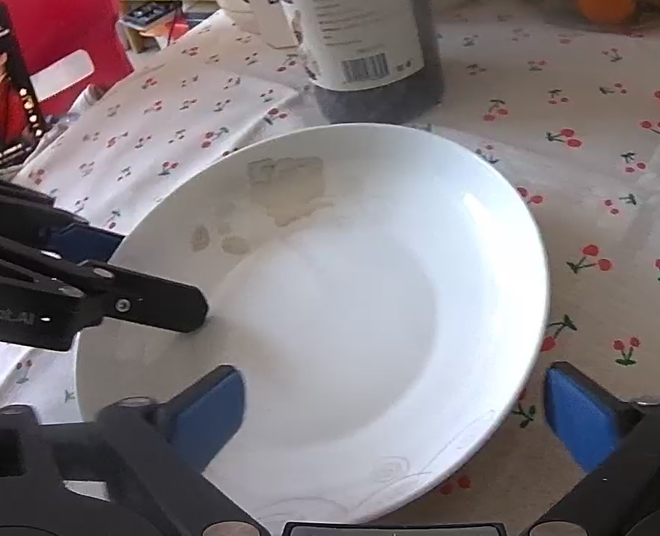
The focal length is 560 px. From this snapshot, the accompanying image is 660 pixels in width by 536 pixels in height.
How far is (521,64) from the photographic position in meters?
0.29

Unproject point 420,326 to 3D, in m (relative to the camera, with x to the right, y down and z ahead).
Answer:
(0.032, 0.021, 0.194)

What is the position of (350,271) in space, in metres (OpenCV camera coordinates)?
(0.008, 0.001, 0.220)

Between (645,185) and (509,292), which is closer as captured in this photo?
(509,292)

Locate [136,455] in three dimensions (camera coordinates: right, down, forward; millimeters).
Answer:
(-29, 28, 77)

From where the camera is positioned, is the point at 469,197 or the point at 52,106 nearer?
the point at 469,197

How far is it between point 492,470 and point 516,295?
2.18 inches

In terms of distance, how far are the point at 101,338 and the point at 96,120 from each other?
25.2cm

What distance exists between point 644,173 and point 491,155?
71 millimetres

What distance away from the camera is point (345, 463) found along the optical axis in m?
0.15

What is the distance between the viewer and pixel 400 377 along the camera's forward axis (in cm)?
18.4

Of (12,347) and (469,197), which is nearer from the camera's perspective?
(469,197)

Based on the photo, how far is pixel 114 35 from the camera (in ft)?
1.60

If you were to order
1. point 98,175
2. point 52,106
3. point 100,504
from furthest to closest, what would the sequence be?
point 52,106 > point 98,175 > point 100,504

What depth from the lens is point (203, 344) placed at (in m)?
0.22

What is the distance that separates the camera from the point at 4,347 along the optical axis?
255 mm

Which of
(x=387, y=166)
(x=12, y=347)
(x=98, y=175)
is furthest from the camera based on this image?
(x=98, y=175)

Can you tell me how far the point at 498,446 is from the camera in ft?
0.53

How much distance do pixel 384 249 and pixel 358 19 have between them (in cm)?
10.6

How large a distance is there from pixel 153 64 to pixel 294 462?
1.221ft

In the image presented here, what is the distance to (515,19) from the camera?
317 millimetres

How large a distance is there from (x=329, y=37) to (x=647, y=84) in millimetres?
168

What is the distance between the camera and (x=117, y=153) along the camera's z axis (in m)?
0.34
